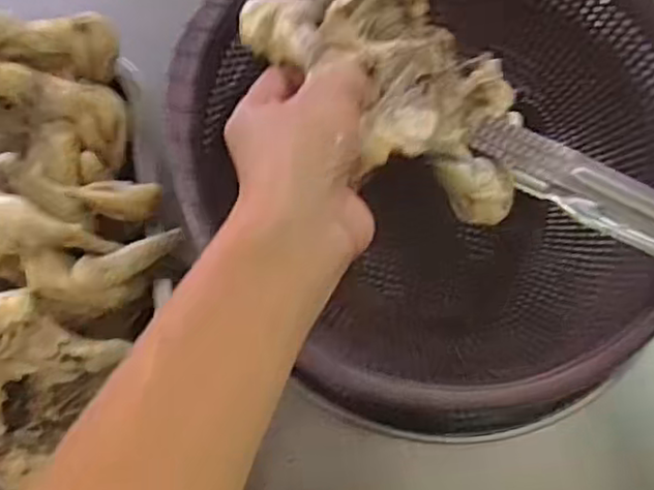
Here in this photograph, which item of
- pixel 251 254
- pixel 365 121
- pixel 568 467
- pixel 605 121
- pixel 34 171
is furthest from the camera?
pixel 568 467

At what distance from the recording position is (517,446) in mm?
815

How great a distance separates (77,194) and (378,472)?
21.68 inches

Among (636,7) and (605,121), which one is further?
(605,121)

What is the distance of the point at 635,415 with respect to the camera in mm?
736

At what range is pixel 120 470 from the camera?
24.4 cm

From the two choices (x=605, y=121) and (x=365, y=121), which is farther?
(x=605, y=121)

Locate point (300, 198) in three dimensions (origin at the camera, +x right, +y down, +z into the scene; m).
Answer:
(-0.011, -0.020, 0.301)

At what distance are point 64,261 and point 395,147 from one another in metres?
0.204

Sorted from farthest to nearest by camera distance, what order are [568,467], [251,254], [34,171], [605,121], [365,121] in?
[568,467]
[605,121]
[34,171]
[365,121]
[251,254]

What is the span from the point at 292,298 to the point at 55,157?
230 millimetres

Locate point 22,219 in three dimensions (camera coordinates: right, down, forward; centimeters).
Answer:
(-16.4, -1.4, 39.2)

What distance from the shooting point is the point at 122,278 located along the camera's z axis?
0.422 m

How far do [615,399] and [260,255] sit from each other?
0.591 m

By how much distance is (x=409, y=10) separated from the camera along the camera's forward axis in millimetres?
428

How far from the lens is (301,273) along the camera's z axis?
0.302m

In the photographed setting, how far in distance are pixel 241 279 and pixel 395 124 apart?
134 millimetres

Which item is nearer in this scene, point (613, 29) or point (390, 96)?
point (390, 96)

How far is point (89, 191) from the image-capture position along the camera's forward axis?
42.8 centimetres

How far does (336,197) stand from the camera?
0.314 metres

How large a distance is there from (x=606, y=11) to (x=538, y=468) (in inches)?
20.70

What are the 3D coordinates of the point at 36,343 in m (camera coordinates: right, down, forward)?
(-0.162, 0.055, 0.407)

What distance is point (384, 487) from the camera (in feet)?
2.761
